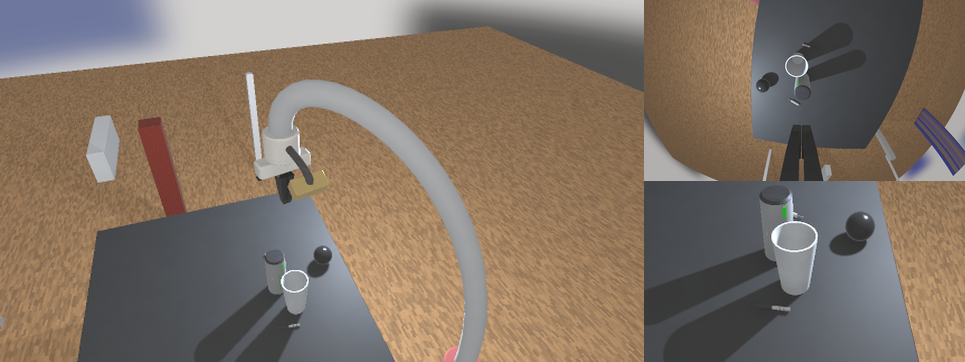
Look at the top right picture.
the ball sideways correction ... left 0.149m
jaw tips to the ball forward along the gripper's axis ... 0.336m
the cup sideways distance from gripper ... left 0.020m
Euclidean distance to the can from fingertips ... 0.268m
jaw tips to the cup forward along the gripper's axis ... 0.375m
